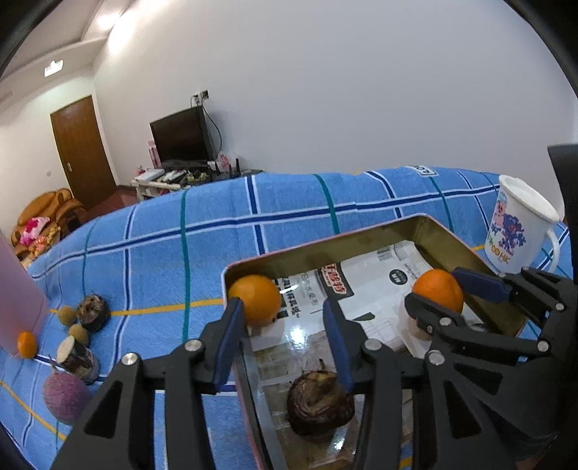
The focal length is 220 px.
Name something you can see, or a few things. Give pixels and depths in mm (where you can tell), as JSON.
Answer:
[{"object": "pink box", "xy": [18, 289]}, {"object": "purple ball", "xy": [65, 397]}, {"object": "metal tray", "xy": [325, 246], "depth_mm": 177}, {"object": "dark brown round fruit", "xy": [318, 401], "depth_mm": 97}]

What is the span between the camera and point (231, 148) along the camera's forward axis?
147.8 cm

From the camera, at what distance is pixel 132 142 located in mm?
2211

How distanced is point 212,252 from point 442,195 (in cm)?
28.1

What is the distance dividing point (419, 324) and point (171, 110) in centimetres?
224.2

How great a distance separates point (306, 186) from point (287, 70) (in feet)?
3.822

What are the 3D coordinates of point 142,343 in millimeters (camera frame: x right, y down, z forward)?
(-125, 85, 154)

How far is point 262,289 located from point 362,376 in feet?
0.305

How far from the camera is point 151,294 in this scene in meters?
0.195

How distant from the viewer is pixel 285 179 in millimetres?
236

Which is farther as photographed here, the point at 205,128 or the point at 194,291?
the point at 205,128

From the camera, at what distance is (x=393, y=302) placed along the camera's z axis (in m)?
0.168

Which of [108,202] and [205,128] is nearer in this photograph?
[205,128]

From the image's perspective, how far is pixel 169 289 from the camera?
0.198 meters

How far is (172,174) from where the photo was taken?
1.661m

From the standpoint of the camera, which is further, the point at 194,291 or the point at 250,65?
the point at 250,65

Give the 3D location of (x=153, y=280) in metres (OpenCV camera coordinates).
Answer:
(-0.136, 0.034, 0.202)

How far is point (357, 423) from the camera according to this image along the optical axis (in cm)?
9.9
